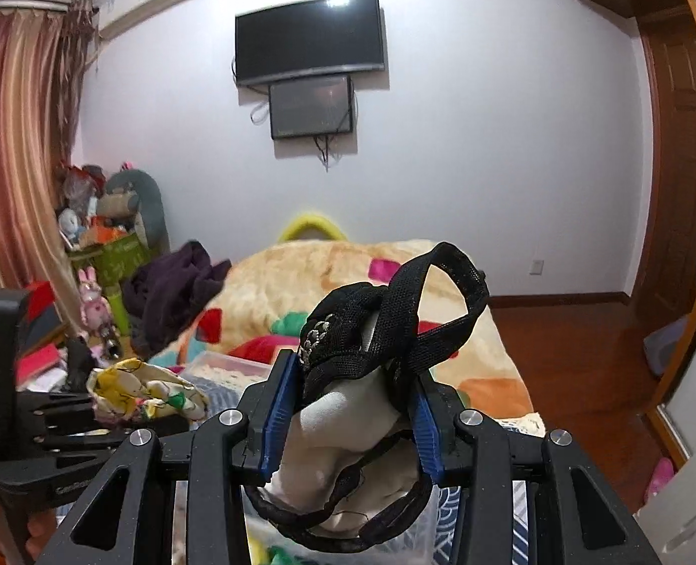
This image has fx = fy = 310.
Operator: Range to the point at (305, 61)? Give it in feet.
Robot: 3.8 ft
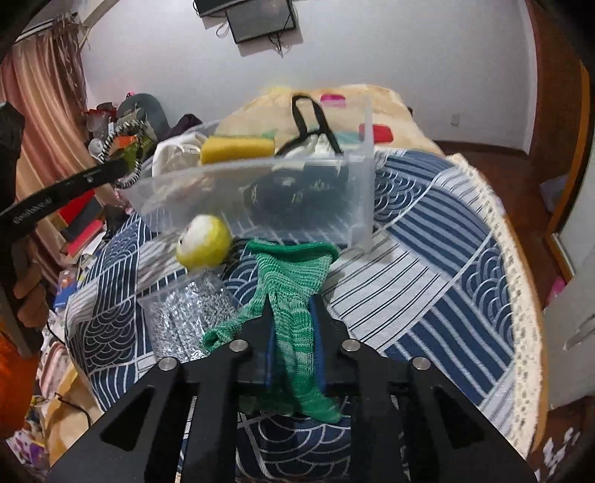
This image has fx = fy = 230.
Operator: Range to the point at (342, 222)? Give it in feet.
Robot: 0.5 ft
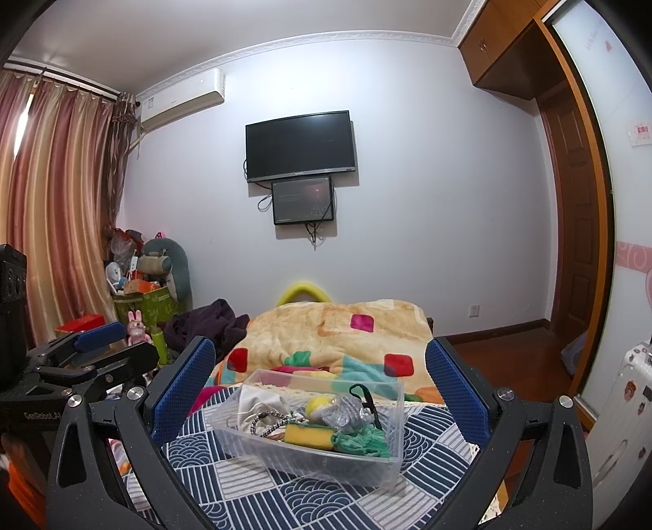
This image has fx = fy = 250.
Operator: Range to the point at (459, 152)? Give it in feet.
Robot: 4.7 ft
